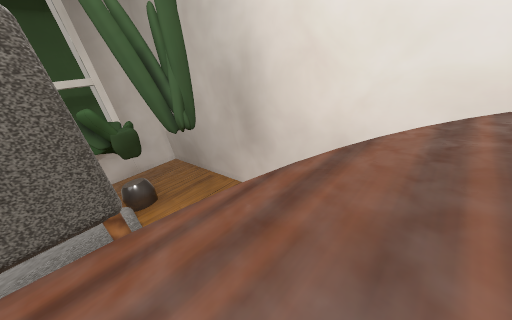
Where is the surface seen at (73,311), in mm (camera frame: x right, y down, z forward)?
(-122, 101, 121)

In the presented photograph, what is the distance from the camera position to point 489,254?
3.89 inches

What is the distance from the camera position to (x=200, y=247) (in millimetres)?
150

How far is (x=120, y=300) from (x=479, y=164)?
31.8 cm

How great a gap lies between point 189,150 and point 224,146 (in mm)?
995

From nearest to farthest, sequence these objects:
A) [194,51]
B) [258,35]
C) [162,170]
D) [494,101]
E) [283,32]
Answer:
1. [494,101]
2. [283,32]
3. [258,35]
4. [194,51]
5. [162,170]

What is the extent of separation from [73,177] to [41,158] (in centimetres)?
5.2

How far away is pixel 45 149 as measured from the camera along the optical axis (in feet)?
1.02

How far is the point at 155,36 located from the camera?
37.62 inches

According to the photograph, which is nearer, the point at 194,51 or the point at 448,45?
the point at 448,45

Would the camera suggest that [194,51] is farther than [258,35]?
Yes

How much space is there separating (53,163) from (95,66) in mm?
3007

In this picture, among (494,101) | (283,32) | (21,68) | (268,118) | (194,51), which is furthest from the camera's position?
(194,51)

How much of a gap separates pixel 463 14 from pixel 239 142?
135.3 cm

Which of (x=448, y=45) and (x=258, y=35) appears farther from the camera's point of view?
(x=258, y=35)

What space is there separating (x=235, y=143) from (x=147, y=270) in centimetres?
155.7

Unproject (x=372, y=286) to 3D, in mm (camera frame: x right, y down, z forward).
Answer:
(62, 67, 97)

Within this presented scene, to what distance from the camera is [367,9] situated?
67.4cm

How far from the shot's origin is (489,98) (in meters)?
0.56

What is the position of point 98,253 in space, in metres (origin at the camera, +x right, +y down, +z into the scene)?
(-0.148, 0.088, 0.171)

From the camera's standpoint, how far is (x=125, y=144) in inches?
63.55

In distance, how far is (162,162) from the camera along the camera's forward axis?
10.248 ft

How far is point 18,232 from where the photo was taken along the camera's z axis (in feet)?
0.99
